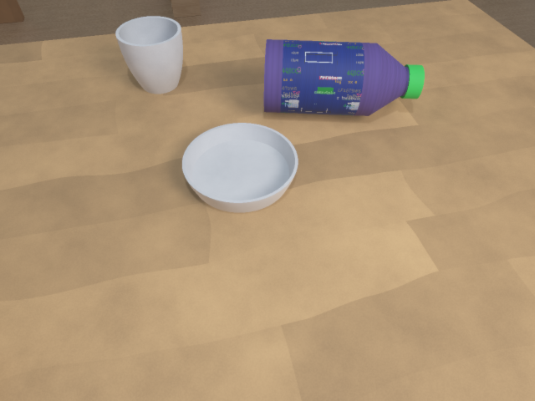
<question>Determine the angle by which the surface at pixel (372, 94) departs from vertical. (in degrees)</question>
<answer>Roughly 10 degrees</answer>
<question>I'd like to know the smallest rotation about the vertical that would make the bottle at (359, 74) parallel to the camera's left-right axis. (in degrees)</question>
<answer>Roughly 3 degrees</answer>
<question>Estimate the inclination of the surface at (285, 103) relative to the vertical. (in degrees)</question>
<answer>Roughly 12 degrees</answer>
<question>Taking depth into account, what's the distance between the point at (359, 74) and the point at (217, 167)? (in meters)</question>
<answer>Roughly 0.14 m</answer>
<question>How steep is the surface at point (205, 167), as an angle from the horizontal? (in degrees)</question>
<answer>Roughly 0 degrees</answer>
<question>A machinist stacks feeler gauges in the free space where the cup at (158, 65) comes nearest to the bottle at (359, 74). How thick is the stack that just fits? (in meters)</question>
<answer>Roughly 0.08 m</answer>
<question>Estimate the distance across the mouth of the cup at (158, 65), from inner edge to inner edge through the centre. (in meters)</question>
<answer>Roughly 0.05 m</answer>
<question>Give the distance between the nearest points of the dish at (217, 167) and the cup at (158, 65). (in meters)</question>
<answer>Roughly 0.09 m</answer>
